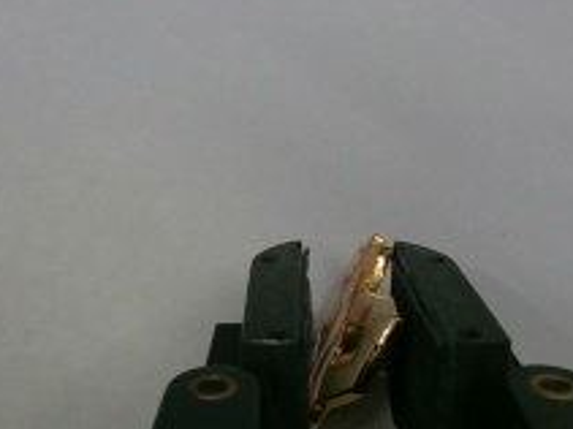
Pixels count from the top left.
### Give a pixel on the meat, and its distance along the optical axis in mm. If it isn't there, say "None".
None

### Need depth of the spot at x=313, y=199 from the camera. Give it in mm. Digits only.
126

